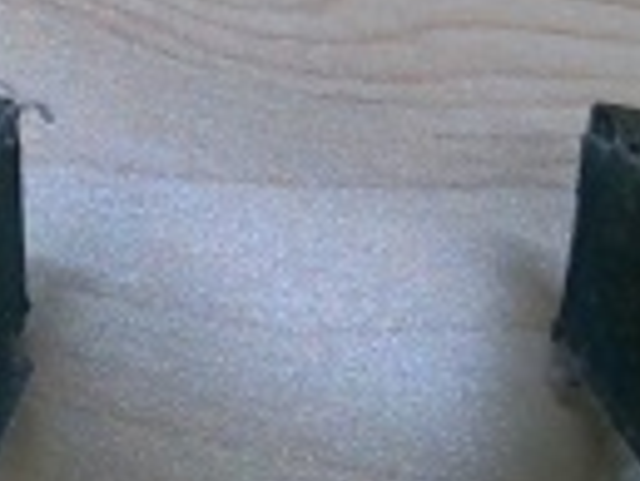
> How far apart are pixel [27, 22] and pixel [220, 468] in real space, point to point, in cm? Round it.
6
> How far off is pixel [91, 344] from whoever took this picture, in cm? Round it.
11
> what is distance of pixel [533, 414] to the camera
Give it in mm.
108
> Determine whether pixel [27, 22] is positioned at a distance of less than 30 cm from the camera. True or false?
True
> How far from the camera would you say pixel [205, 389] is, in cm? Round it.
11
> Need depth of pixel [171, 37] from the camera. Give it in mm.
122
